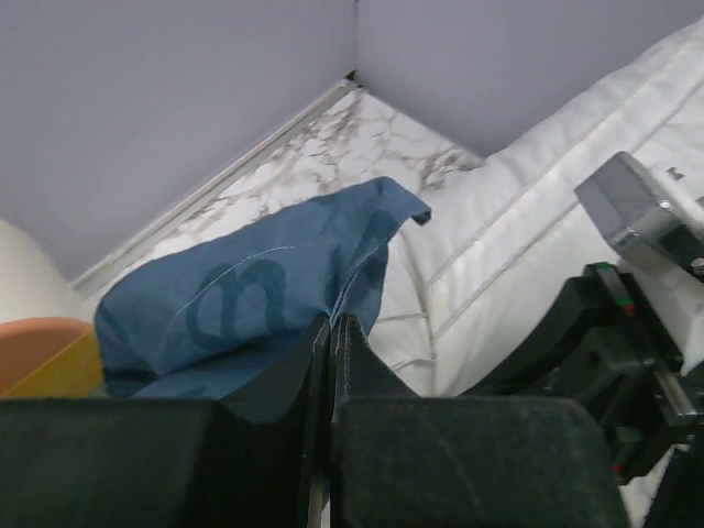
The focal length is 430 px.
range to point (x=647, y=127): 277 mm
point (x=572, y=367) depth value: 190 mm
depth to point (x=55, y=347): 360 mm
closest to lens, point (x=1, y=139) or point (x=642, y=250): point (x=642, y=250)
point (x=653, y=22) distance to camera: 488 mm
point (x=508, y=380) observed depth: 222 mm
